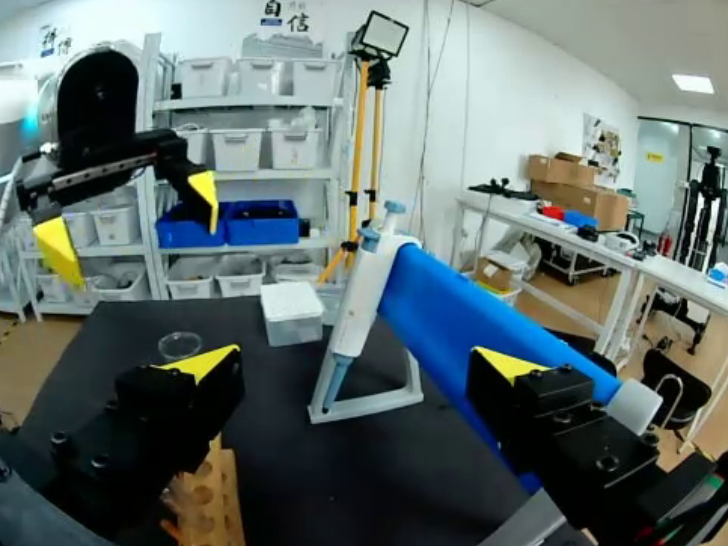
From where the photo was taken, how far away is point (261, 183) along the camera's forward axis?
2148 millimetres

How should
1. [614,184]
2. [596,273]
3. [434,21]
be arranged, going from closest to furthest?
[434,21], [596,273], [614,184]

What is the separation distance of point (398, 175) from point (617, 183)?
3.824m

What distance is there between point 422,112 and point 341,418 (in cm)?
251.5

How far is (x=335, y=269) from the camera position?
2.062m

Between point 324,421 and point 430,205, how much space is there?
2.508 metres

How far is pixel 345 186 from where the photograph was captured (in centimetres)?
179.3

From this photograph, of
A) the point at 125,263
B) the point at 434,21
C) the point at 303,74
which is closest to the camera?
the point at 303,74

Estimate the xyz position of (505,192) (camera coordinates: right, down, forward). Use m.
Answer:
(1.017, -0.556, 2.063)

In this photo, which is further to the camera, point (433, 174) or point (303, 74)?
point (433, 174)

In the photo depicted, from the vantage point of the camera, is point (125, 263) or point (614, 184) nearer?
point (125, 263)

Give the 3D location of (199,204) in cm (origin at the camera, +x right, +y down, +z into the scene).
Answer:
(-10.3, -4.1, 17.7)

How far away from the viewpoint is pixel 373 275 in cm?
26.4

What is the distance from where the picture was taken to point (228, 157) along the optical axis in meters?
1.489

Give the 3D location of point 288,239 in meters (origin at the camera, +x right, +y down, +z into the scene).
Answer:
(-0.429, -0.190, 1.770)

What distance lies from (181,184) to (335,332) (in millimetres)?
181

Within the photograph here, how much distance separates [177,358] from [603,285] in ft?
11.774

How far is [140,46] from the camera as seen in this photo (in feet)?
4.651

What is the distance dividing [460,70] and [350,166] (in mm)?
1568

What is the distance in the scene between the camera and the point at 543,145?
2.910m

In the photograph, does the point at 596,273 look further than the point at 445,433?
Yes

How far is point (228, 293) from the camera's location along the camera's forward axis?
5.858 ft

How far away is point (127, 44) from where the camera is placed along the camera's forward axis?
43.09 inches
